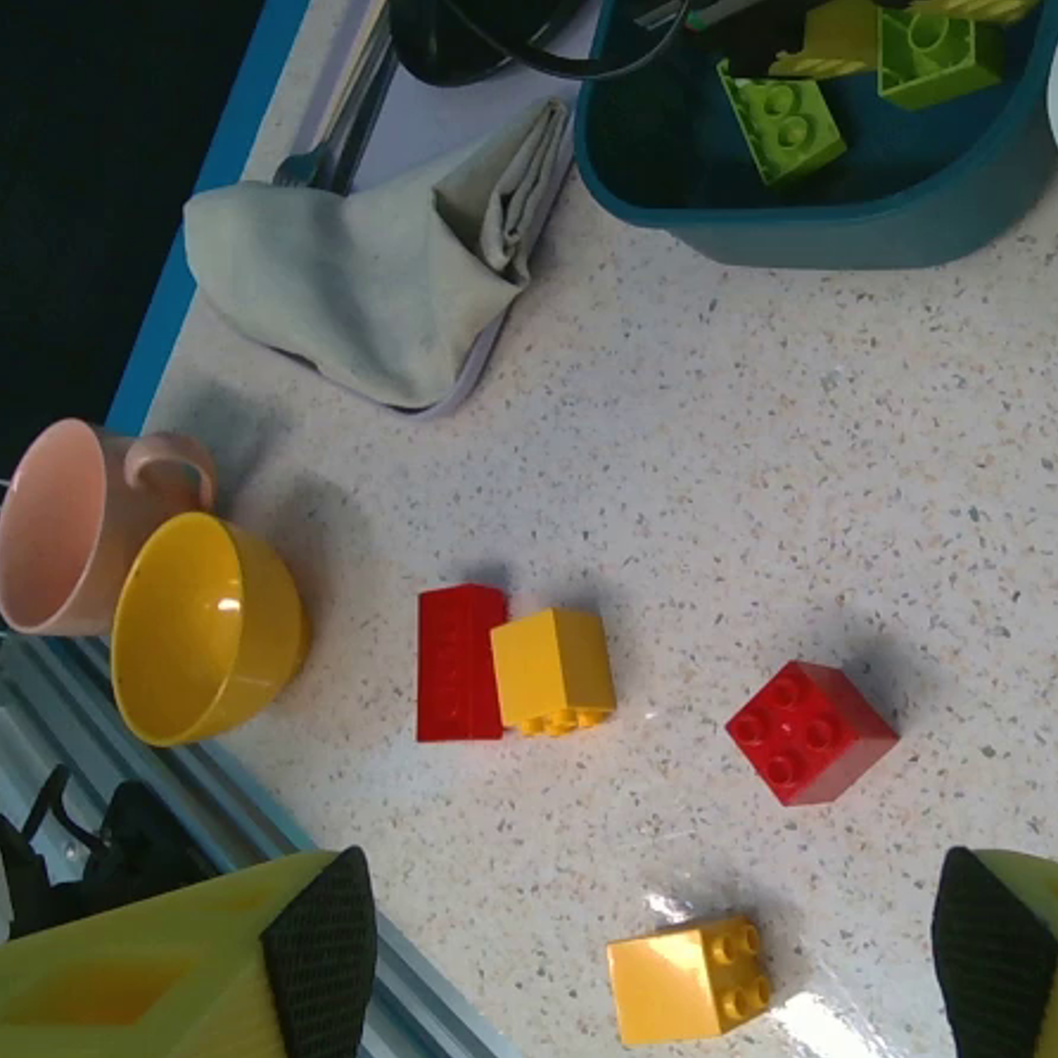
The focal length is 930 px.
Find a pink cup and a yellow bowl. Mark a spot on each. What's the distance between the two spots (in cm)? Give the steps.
Pink cup: pixel (79, 523), depth ≈ 53.4 cm
Yellow bowl: pixel (209, 629), depth ≈ 48.7 cm
Gap across the image ≈ 11.4 cm
Depth gap = 53.4 - 48.7 = 4.7 cm
Distance = sqrt(gap across the image^2 + depth gap^2) = sqrt(11.4^2 + 4.7^2) = 12.3 cm
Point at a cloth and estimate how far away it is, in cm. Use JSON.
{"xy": [387, 269], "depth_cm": 46.2}
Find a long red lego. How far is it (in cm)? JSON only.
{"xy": [459, 663], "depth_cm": 38.1}
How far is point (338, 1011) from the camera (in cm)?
8.4
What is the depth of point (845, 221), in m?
0.268
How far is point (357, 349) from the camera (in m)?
0.443
